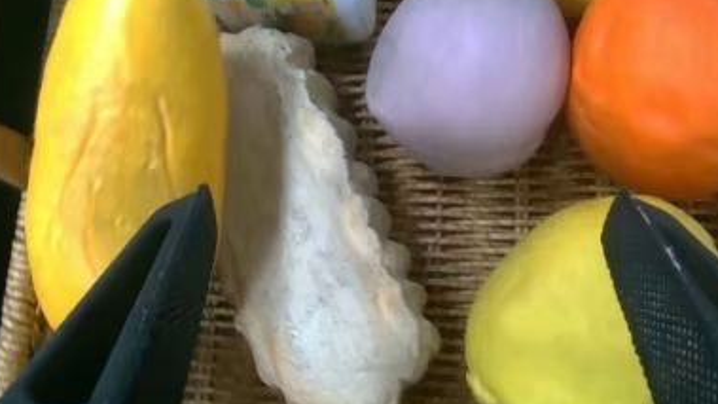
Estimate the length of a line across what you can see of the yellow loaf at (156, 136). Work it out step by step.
Physical span: about 4.9 cm
Edges: (34, 131), (225, 140)
Apparent span = sqrt((225 - 34)^2 + (140 - 131)^2) = 191 px
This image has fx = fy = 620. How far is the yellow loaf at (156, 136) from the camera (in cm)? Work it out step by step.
Distance from the camera = focal length * physical span / apparent span = 620 * 4.9 / 191 = 15.9 cm
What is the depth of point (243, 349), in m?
0.23
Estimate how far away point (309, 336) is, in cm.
18.8
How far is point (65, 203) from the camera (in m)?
0.16
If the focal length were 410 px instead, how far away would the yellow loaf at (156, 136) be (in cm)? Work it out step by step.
Distance from the camera = focal length * physical span / apparent span = 410 * 4.9 / 191 = 10.5 cm
